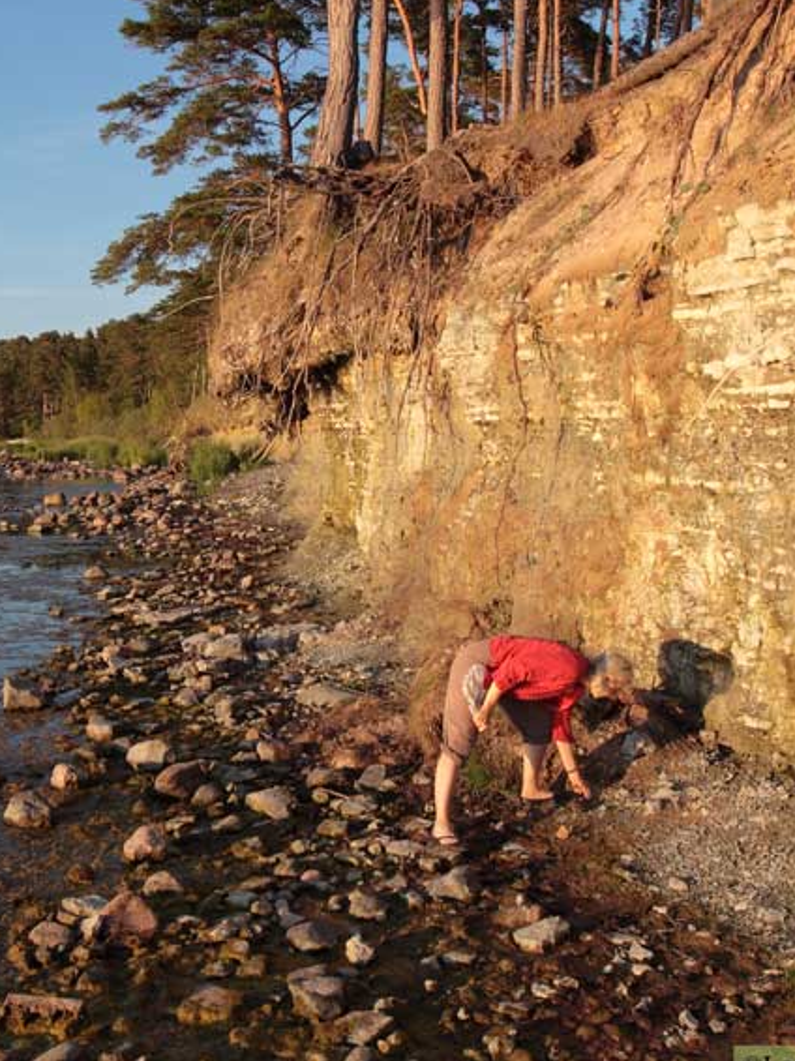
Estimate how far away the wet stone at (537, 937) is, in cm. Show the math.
Endpoints: (515, 946), (570, 924)
Physical span ≈ 32.2 cm
Span in the image = √((570 - 515)² + (946 - 924)²) = 59 px
Focal length ≈ 1040 px
Distance from the camera = focal length · physical span / span in the image = 1040 · 32.2 / 59 = 567.6 cm
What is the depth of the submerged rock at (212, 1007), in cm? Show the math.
Endpoints: (178, 1006), (239, 1005)
Physical span ≈ 31.3 cm
Span in the image = √((239 - 178)² + (1006 - 1005)²) = 61 px
Distance from the camera = focal length · physical span / span in the image = 1040 · 31.3 / 61 = 533.6 cm
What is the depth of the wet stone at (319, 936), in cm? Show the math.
Endpoints: (285, 937), (344, 935)
Physical span ≈ 33.3 cm
Span in the image = √((344 - 285)² + (937 - 935)²) = 59 px
Distance from the camera = focal length · physical span / span in the image = 1040 · 33.3 / 59 = 587.0 cm
